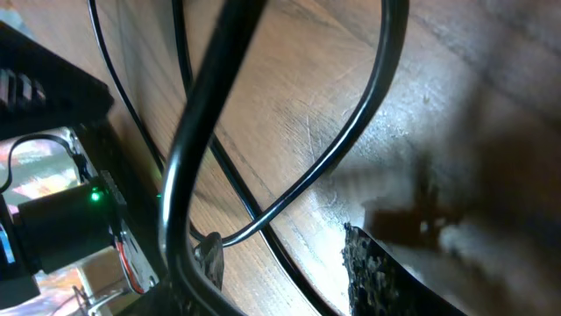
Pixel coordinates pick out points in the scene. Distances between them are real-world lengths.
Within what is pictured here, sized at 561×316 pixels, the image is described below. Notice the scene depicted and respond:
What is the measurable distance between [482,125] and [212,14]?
109mm

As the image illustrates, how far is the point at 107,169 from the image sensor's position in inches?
10.33

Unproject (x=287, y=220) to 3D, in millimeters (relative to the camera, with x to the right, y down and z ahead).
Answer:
(4, 28, 126)

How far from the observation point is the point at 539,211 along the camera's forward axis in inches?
2.44

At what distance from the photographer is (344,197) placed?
9.9cm

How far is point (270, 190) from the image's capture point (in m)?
0.128

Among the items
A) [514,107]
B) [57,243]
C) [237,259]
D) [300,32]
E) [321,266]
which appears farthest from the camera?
[57,243]

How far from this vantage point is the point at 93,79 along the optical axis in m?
0.131

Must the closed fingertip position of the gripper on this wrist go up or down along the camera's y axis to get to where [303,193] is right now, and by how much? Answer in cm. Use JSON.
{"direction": "up", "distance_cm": 2.0}

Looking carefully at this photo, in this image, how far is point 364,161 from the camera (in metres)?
0.090

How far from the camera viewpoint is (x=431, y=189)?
0.253ft

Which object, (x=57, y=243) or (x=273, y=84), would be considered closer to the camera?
(x=273, y=84)

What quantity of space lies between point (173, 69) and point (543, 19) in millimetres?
155

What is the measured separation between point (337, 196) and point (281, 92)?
0.043 meters

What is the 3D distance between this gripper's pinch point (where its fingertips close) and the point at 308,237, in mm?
27

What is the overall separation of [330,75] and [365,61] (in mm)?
12

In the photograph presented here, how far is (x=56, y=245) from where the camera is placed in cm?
22.9

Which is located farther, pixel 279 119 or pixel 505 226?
pixel 279 119

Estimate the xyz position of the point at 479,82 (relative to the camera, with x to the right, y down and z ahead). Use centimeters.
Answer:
(4.5, -1.7, 6.3)

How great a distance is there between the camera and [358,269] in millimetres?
77

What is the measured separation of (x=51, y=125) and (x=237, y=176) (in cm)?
8.7

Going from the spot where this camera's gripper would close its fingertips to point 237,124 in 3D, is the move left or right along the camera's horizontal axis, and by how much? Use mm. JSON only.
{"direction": "left", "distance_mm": 19}

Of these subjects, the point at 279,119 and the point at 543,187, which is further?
the point at 279,119

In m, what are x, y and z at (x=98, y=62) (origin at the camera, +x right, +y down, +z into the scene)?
(-0.163, -0.085, 0.255)

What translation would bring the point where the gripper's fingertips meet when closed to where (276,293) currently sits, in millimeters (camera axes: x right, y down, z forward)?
(-1, 37, 54)

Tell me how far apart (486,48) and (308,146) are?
58 millimetres

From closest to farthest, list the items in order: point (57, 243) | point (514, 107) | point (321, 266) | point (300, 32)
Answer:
point (514, 107), point (300, 32), point (321, 266), point (57, 243)
